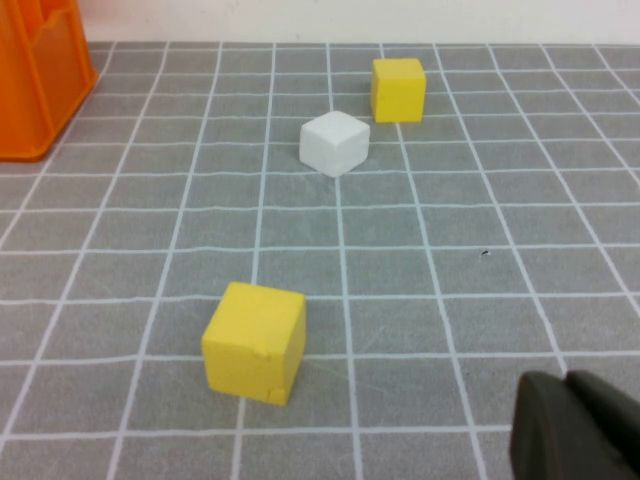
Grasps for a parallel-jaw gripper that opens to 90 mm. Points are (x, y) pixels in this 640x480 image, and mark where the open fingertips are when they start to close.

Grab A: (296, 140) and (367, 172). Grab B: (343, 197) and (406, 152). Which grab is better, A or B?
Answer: A

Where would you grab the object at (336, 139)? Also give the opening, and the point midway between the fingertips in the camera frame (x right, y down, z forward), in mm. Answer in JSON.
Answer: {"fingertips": [[275, 142], [395, 167]], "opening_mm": 85, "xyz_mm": [10, -66, 401]}

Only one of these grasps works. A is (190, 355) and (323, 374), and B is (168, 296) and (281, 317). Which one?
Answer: A

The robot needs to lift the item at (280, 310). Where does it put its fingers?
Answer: [[198, 345], [322, 369]]

